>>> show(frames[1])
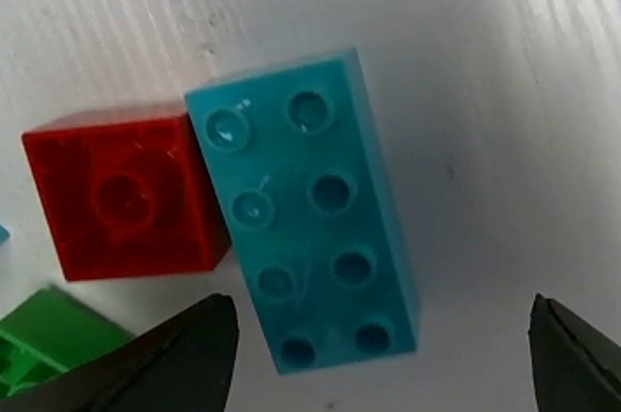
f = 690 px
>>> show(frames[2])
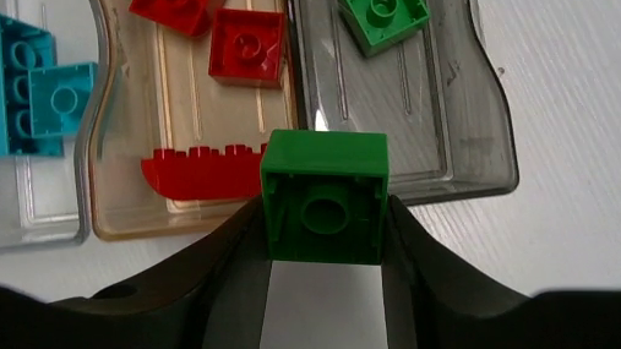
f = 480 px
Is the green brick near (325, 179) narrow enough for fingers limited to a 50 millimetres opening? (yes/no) yes
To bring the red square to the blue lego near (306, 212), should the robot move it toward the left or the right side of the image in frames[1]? right
